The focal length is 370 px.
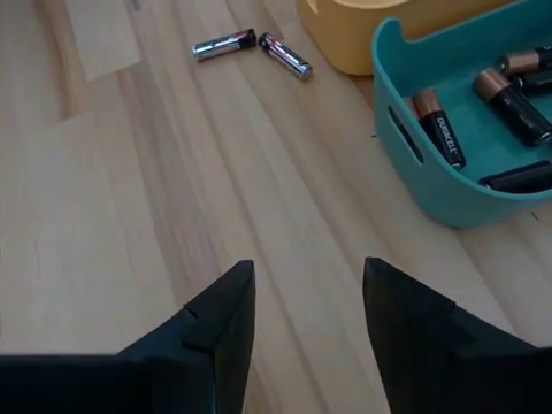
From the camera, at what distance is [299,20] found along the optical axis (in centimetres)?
25.9

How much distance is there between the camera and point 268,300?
0.613 feet

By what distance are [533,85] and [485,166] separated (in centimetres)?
5.5

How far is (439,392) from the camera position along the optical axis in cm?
6.4

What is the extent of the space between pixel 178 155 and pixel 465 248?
0.544 ft

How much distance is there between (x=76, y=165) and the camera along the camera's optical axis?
230mm

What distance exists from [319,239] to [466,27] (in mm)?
136

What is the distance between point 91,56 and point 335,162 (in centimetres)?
19.4

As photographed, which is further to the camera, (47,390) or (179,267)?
(179,267)

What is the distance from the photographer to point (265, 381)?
0.566 ft

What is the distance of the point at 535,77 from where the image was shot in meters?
0.208

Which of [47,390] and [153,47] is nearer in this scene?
[47,390]

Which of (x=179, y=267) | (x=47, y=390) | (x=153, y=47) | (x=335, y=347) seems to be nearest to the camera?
(x=47, y=390)

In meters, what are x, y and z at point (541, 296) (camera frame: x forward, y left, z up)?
(0.176, -0.124, -0.042)

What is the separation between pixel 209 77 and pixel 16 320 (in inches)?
7.19

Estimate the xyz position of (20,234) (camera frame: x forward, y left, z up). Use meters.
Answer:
(0.214, 0.151, -0.016)

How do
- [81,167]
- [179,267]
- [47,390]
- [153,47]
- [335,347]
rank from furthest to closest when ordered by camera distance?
[153,47], [81,167], [179,267], [335,347], [47,390]

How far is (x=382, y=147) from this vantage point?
214 millimetres

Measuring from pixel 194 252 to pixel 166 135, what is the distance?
0.080 meters

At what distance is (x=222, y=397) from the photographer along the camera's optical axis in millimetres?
66

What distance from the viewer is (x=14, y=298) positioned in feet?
0.653

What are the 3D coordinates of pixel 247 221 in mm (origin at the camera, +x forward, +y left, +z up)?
(205, 16, -8)
